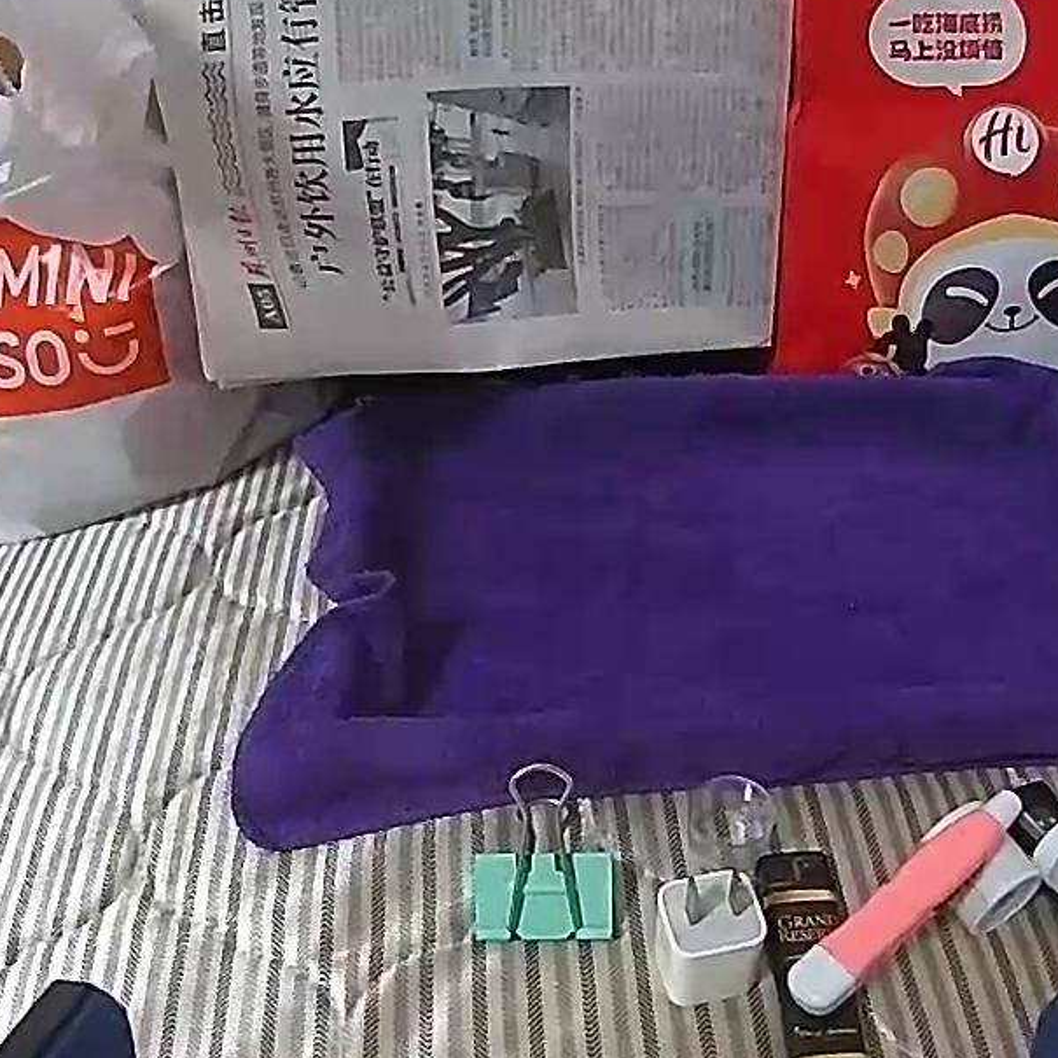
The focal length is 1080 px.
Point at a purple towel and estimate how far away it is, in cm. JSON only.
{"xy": [618, 579], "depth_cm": 42.6}
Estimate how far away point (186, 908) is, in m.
0.33
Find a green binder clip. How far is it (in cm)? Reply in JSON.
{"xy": [539, 894], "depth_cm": 31.5}
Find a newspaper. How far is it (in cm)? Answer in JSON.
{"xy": [452, 144], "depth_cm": 41.1}
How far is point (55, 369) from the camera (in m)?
0.39
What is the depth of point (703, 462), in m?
0.48
